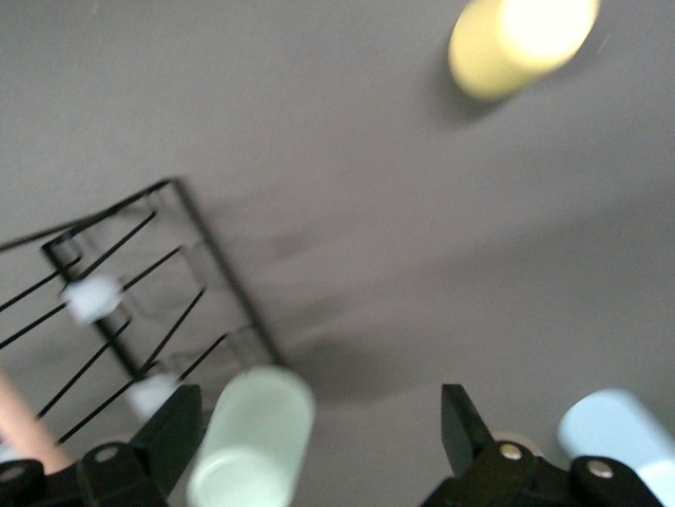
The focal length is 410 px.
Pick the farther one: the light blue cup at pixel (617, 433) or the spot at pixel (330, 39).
That would be the light blue cup at pixel (617, 433).
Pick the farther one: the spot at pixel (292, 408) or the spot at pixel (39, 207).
That would be the spot at pixel (39, 207).
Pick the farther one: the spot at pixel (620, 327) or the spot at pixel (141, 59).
That would be the spot at pixel (620, 327).
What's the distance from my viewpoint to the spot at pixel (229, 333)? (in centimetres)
Approximately 37.9 cm.
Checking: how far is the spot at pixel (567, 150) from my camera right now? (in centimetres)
Maybe 34.1 cm.
